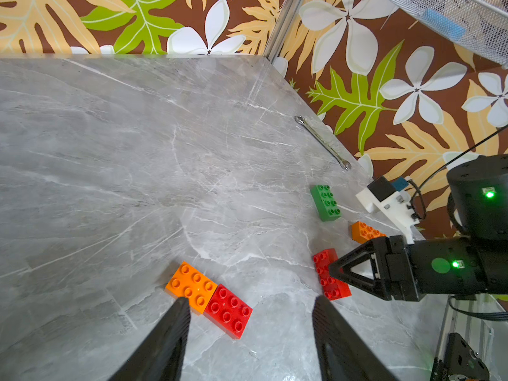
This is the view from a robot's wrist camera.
A speaker who always confuses left and right asks for 'the right one' of the dark green brick at x=330, y=213 and the orange brick at x=190, y=284 in this picture. Which do they actually want, the orange brick at x=190, y=284 or the dark green brick at x=330, y=213?
1) the orange brick
2) the dark green brick
Answer: 1)
Would the dark green brick at x=330, y=213 need a longer hook than the red lego brick at x=228, y=311 to pull it in to the camera?
1) no
2) yes
Answer: 2)
If the arm adds an item to the left end of the row formed by the dark green brick at x=330, y=213 and the red lego brick at x=228, y=311, which one does it go next to, the red lego brick at x=228, y=311 or the dark green brick at x=330, y=213?
1) the red lego brick
2) the dark green brick
Answer: 1)
With y growing downward, would a filter keeping objects whose y is greater than the y of the red lego brick at x=228, y=311 keep the dark green brick at x=330, y=213?
1) yes
2) no
Answer: 2)
Moving the red lego brick at x=228, y=311 and the dark green brick at x=330, y=213 only sideways so that one eclipses the other as seen from the camera, which gets eclipsed, the dark green brick at x=330, y=213 or the red lego brick at x=228, y=311?
1) the dark green brick
2) the red lego brick
Answer: 1)
